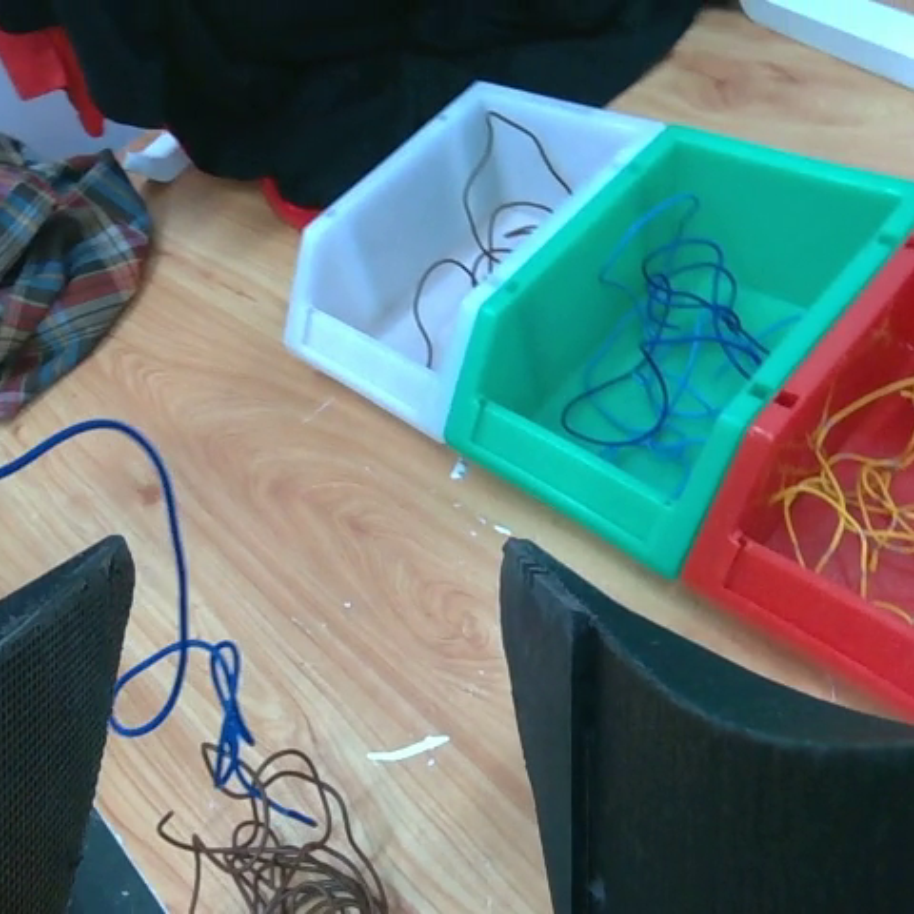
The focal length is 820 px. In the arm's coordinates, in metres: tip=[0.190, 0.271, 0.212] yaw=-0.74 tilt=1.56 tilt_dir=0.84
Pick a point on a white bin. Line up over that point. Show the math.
White bin: at (395, 227)
Where the gripper would land: (491, 844)
Error right in the image ≈ -0.014 m
Error up in the image ≈ 0.304 m
Image right, in the arm's axes = (cos(yaw), sin(yaw)) = (cos(-0.74), sin(-0.74)) = (0.738, -0.674)
Image up, in the arm's axes = (-sin(yaw), cos(yaw)) = (0.674, 0.738)
Move = error right · image right + error up · image up = -0.014 · (0.738, -0.674) + 0.304 · (0.674, 0.738) = (0.195, 0.234) m
New position = tip + move = (0.190, 0.271) + (0.195, 0.234) = (0.385, 0.505) m
Distance to move = √(0.195² + 0.234²) = 0.305 m
Lined up already (within 0.02 m)? 0.305 ≥ 0.02, so no
